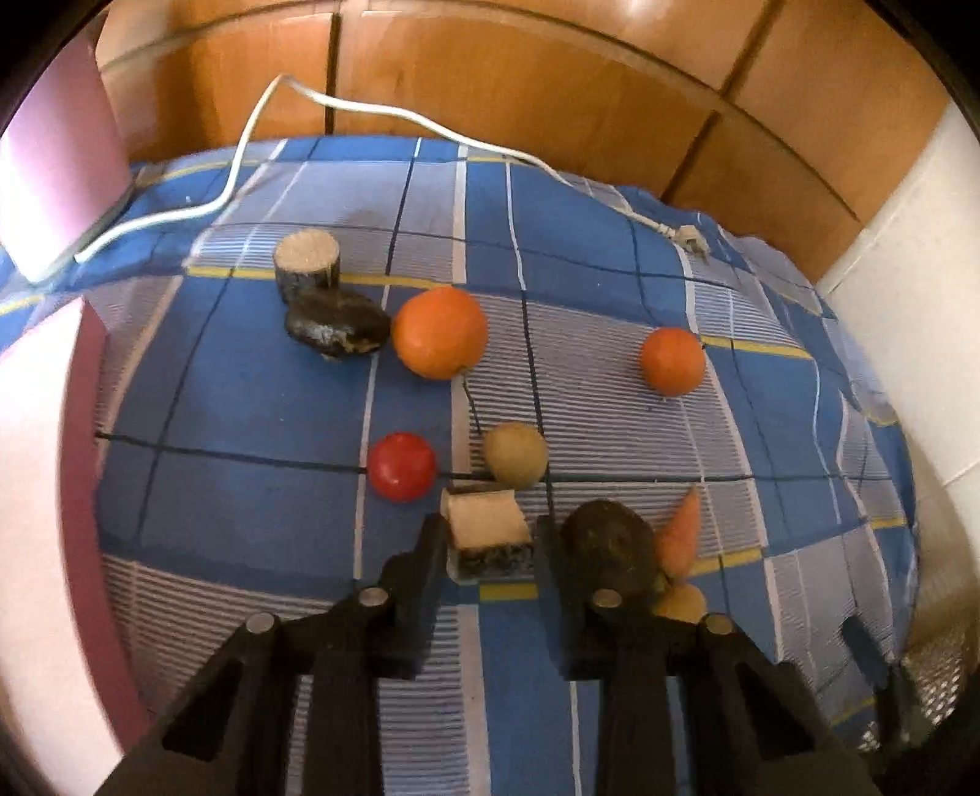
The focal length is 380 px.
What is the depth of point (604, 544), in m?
0.126
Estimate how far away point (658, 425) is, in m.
0.188
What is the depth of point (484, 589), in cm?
13.0
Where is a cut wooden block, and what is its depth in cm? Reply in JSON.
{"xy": [487, 539], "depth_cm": 11.3}
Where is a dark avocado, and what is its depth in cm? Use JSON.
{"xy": [607, 545], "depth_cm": 12.6}
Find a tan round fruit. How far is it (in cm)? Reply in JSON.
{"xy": [516, 455], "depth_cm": 13.9}
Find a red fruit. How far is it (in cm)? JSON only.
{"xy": [402, 467], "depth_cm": 12.6}
